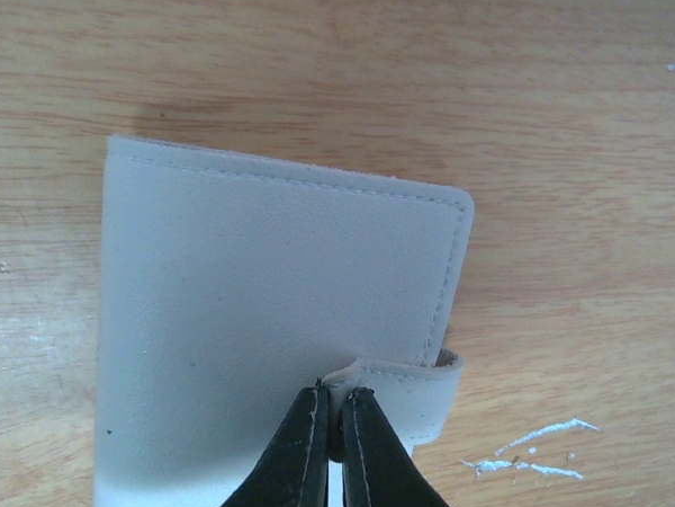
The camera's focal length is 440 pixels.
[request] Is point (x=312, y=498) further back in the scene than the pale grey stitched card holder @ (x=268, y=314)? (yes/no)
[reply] no
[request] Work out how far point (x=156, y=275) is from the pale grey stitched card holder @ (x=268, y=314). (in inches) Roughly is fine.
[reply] Roughly 1 inch in a straight line.
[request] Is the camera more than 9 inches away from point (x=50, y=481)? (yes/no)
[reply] no
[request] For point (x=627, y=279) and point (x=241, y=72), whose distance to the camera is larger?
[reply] I'd go with point (x=627, y=279).
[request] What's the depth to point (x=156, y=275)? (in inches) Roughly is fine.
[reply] The camera is 3 inches from point (x=156, y=275).
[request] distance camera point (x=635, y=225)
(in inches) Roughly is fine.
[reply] The depth is 5 inches.
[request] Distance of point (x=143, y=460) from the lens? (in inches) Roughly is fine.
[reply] I'd say 4 inches.
